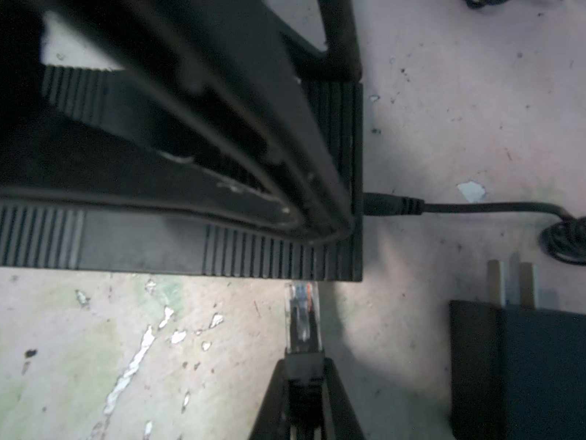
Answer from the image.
Between the surface at 413,299 and the surface at 486,314, which is nearer the lens?
The surface at 486,314

What's the distance from my viewpoint to the surface at 441,86 in mm?
120mm

Compute the depth of the surface at 494,116 in camera coordinates. In mm, please.
117mm

How far off is the surface at 560,150 from whoever took this picture in mm?
114mm

Kindly provide the distance between the surface at 572,169 and the surface at 560,150. In mm, please.
10mm

